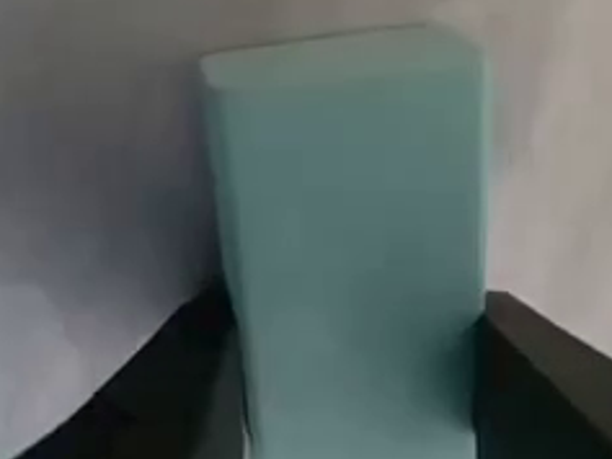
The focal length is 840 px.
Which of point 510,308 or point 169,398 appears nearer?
point 169,398

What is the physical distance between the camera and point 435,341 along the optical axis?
97mm

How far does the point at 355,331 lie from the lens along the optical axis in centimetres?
9.5

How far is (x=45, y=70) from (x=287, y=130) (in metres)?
0.028

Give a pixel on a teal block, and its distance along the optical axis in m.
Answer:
(344,248), 0.090 m

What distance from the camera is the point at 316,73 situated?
0.279 feet

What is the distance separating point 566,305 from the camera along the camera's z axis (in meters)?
0.122

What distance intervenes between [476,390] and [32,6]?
0.065 metres

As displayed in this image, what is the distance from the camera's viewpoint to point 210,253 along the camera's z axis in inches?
4.14

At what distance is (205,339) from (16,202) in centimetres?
2.8

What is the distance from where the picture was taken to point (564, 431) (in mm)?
77

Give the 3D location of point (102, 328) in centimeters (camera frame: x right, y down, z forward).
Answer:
(-2.6, 1.3, 10.6)

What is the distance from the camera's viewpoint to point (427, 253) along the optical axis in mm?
92

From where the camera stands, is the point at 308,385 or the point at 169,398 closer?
the point at 169,398

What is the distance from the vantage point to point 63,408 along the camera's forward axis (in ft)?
0.363

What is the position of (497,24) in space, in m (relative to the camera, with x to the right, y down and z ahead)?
(0.022, -0.024, 0.100)
